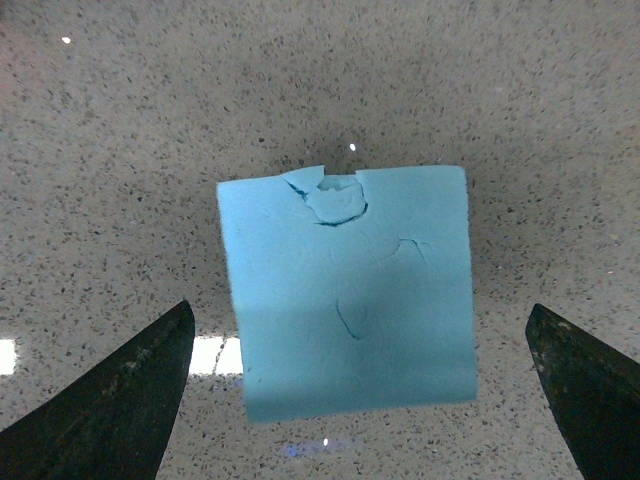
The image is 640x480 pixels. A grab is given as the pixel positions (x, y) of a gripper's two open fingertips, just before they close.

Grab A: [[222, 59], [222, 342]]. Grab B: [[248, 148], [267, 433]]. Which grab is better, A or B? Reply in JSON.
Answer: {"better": "B", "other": "finger_hits_object"}

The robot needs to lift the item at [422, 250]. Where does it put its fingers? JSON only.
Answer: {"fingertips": [[339, 148], [341, 421]]}

